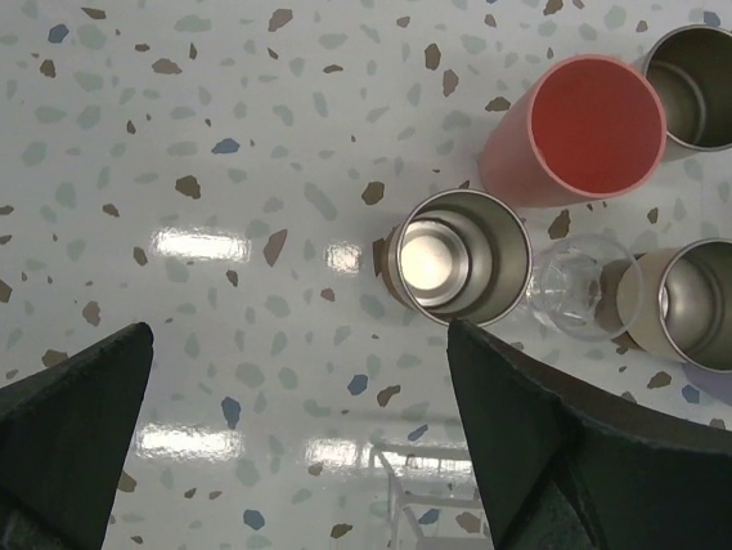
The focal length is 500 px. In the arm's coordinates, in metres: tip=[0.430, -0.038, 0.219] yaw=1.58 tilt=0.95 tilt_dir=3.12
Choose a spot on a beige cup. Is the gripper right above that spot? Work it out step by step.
Beige cup: pixel (682, 325)
Where the gripper would land: (300, 311)
Error right in the picture ≈ 0.267 m
Error up in the picture ≈ -0.009 m
Picture right, in the arm's axes = (cos(yaw), sin(yaw)) = (cos(1.58), sin(1.58)) = (-0.009, 1.000)
Picture up, in the arm's axes = (-sin(yaw), cos(yaw)) = (-1.000, -0.009)
Move = error right × picture right + error up × picture up = 0.267 × (-0.009, 1.000) + (-0.009) × (-1.000, -0.009) = (0.007, 0.267) m
New position = tip + move = (0.430, -0.038) + (0.007, 0.267) = (0.437, 0.229) m
Length of the move = √(0.007² + 0.267²) = 0.267 m
Lined up (within 0.02 m)? 0.267 ≥ 0.02, so no
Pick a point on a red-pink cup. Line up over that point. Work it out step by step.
Red-pink cup: pixel (582, 138)
Where the gripper would land: (300, 311)
Error right in the picture ≈ 0.181 m
Error up in the picture ≈ 0.112 m
Picture right, in the arm's axes = (cos(yaw), sin(yaw)) = (cos(1.58), sin(1.58)) = (-0.009, 1.000)
Picture up, in the arm's axes = (-sin(yaw), cos(yaw)) = (-1.000, -0.009)
Move = error right × picture right + error up × picture up = 0.181 × (-0.009, 1.000) + 0.112 × (-1.000, -0.009) = (-0.114, 0.180) m
New position = tip + move = (0.430, -0.038) + (-0.114, 0.180) = (0.316, 0.142) m
Length of the move = √((-0.114)² + 0.180²) = 0.213 m
Lined up already (within 0.02 m)? 0.213 ≥ 0.02, so no
